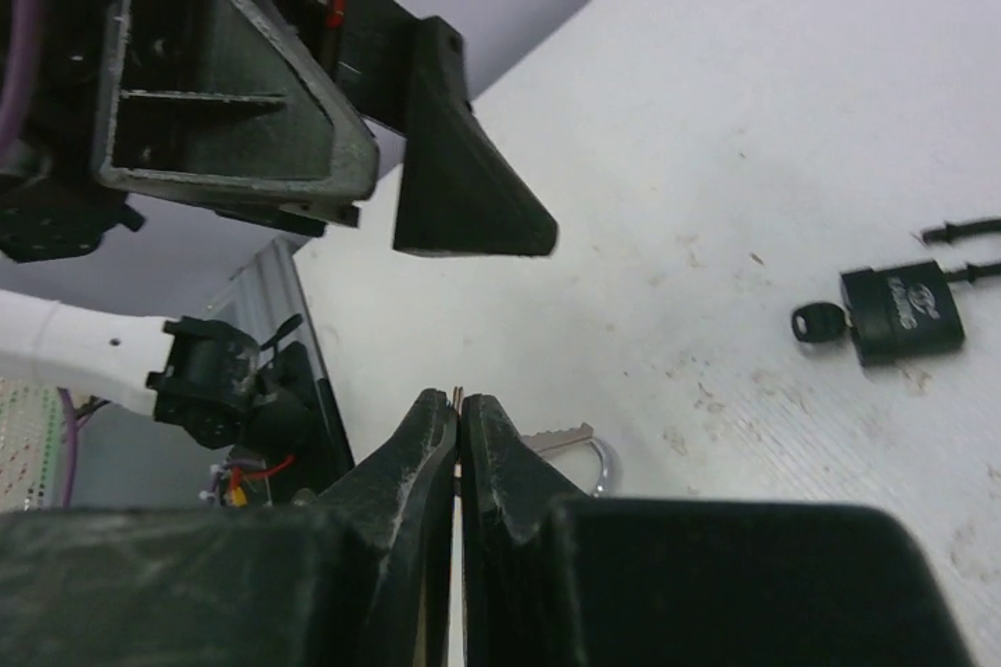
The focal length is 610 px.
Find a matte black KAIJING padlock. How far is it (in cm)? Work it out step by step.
Pixel: (901, 318)
Endpoints: (910, 265), (954, 349)
Span in pixels = sqrt((954 - 910)**2 + (349 - 265)**2) = 95 px
True span ~ 5.1 cm
Distance = focal length * true span / span in pixels = 610 * 5.1 / 95 = 32.7 cm
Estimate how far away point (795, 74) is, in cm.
47.2
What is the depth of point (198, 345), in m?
0.467
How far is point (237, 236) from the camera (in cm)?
74.9
